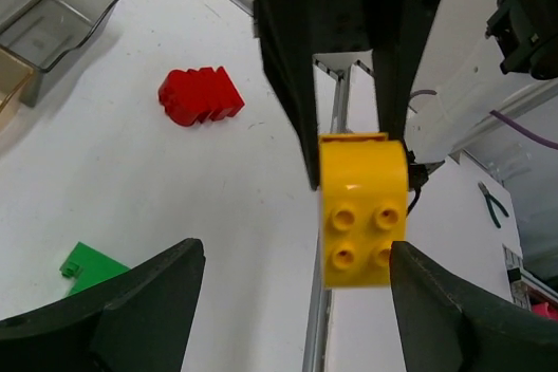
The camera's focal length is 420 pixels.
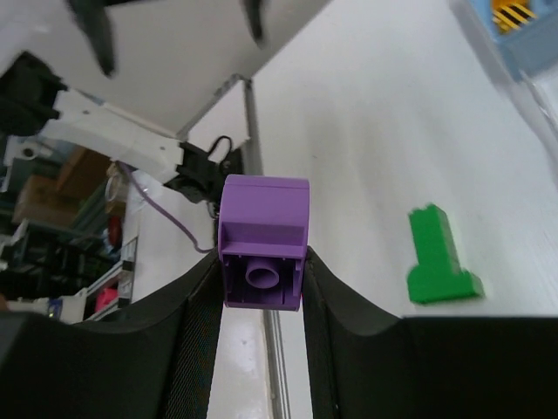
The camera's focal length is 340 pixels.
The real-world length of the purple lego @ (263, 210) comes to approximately 5.2 cm.
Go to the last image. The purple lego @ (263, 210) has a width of 3.2 cm.
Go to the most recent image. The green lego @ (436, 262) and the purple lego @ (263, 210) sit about 28.4 cm from each other.
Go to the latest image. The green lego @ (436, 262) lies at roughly 34.6 cm from the camera.
